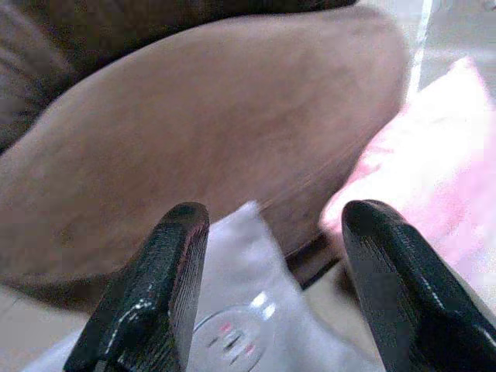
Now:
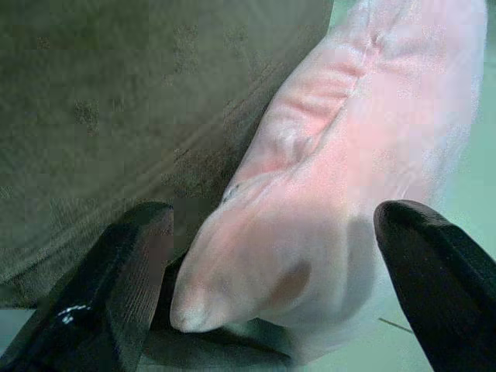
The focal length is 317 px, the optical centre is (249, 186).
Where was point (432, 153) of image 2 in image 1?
[450, 166]
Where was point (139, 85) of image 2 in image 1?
[304, 137]
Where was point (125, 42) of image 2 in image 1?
[298, 119]
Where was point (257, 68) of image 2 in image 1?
[356, 130]
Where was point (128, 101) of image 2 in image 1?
[299, 143]
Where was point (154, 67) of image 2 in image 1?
[310, 129]
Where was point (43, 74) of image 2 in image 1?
[267, 132]
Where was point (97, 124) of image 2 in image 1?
[287, 152]
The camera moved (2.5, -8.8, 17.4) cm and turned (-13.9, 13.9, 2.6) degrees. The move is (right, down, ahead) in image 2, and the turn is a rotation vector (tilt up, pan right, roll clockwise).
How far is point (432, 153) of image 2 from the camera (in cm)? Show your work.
In image 1: (450, 166)
Lens distortion: small
With the camera's turn undone = (450, 166) rotated by (13.9, -13.9, -2.6) degrees = (358, 86)
Disparity in x = 358 - 432 = -74 px
Pixels from centre = 358 - 249 = 109 px
Depth = (focal length * move right - pixels from centre * move ahead) / disparity = (317 * 2.5 - 109 * 17.4) / (-74) = (792.5 - 1896.6) / (-74) = -1104.1 / (-74) = 14.9 cm
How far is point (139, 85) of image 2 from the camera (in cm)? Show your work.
In image 1: (304, 137)
Lens distortion: small
With the camera's turn undone = (304, 137) rotated by (13.9, -13.9, -2.6) degrees = (223, 53)
Disparity in x = 223 - 139 = 84 px
Pixels from centre = 223 - 249 = -26 px
Depth = (focal length * move right - pixels from centre * move ahead) / disparity = (317 * 2.5 - (-26) * 17.4) / 84 = (792.5 - (-452.4)) / 84 = 1244.9 / 84 = 14.8 cm
